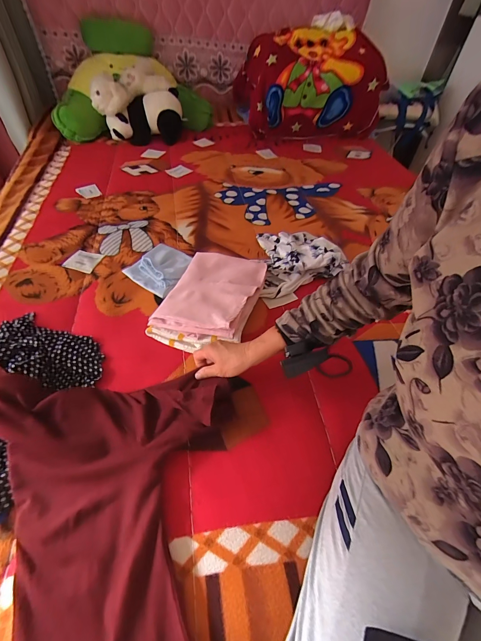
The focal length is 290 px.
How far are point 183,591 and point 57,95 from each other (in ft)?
5.795

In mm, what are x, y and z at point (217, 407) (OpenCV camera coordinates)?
(-36, 140, 470)

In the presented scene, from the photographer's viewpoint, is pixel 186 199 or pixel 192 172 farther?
pixel 192 172

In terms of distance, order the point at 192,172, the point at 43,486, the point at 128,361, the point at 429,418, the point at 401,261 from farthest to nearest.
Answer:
1. the point at 192,172
2. the point at 128,361
3. the point at 43,486
4. the point at 401,261
5. the point at 429,418

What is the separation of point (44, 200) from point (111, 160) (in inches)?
12.53

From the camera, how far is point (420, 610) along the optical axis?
0.978 feet

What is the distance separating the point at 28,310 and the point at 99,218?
375 mm

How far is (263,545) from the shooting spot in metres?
0.387

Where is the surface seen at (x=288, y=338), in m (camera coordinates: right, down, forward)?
(0.072, 0.027, 0.432)

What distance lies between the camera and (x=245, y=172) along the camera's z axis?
111.4 centimetres

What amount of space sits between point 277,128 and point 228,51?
0.486 metres

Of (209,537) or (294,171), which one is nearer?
(209,537)

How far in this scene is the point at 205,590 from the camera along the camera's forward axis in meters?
0.357

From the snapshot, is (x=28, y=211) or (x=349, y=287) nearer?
(x=349, y=287)

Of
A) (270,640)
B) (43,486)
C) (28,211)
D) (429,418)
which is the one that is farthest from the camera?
(28,211)

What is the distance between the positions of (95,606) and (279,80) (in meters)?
1.551

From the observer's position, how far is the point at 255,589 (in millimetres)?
361

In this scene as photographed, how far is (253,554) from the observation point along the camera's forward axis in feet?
1.250

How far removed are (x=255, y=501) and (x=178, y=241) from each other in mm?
655

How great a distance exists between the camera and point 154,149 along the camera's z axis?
1.166m

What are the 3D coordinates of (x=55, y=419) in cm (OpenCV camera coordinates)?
(-28.3, 15.1, 44.5)

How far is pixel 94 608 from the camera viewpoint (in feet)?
1.104

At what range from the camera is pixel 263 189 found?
1.035 metres
